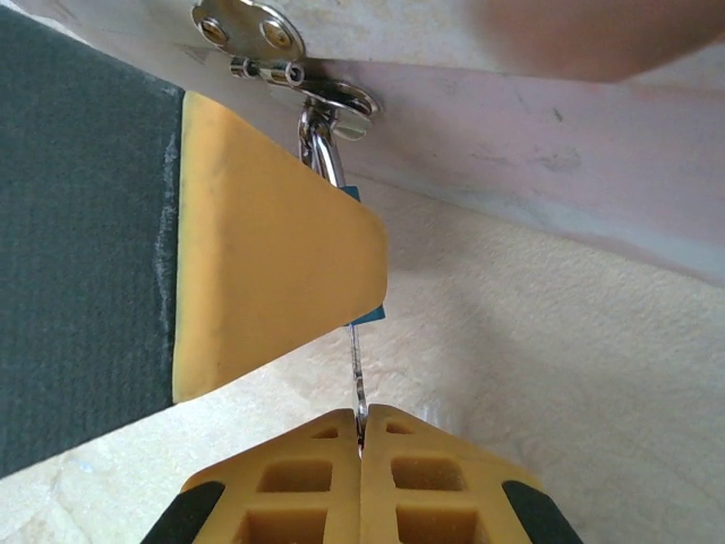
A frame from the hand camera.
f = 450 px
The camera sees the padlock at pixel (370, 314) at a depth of 7.9 cm.
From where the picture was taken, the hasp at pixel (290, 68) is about 7.9 cm away.
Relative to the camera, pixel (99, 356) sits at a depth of 4.7 cm.
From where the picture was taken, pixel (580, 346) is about 10.1 cm away.
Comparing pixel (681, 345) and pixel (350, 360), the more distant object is pixel (350, 360).
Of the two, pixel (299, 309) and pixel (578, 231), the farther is pixel (578, 231).
